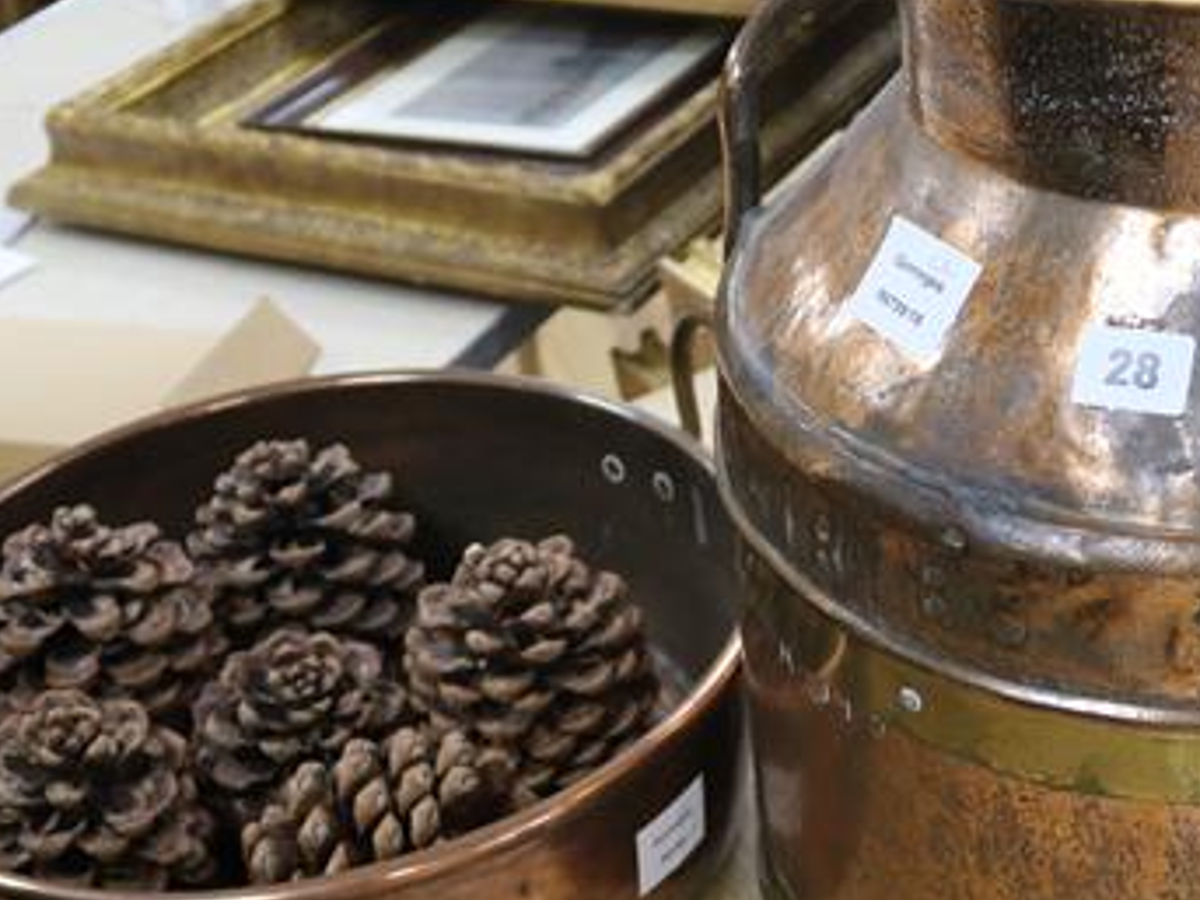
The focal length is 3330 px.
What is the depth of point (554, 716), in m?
1.260
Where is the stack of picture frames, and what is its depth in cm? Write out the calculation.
Location: (460, 92)
Edge pixels: (19, 183), (886, 29)
Size in pixels = sqrt((886 - 19)**2 + (183 - 29)**2) = 881 px
Actual size ~ 46.4 cm
Depth = focal length * actual size / size in pixels = 3330 * 46.4 / 881 = 175.4 cm
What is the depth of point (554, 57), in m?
1.786
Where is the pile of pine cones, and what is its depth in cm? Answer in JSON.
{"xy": [278, 688], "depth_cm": 125.2}
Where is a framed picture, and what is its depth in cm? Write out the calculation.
Location: (411, 190)
Edge pixels: (19, 183), (872, 92)
Size in pixels = sqrt((872 - 19)**2 + (183 - 92)**2) = 858 px
Actual size ~ 44.0 cm
Depth = focal length * actual size / size in pixels = 3330 * 44.0 / 858 = 170.8 cm
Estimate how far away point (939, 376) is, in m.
1.054
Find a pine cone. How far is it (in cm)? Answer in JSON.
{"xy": [82, 800], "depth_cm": 121.6}
